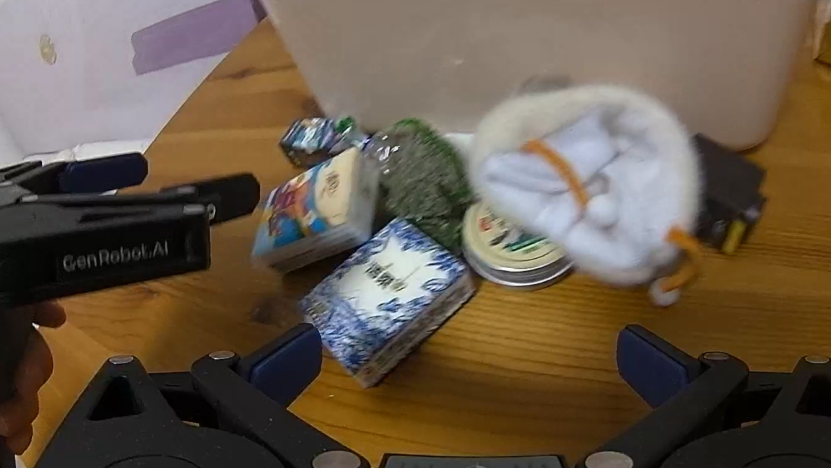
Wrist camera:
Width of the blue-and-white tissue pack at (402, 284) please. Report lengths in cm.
Something like 6.4 centimeters.
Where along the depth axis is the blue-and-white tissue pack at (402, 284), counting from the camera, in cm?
Roughly 18.6 centimeters from the viewpoint.
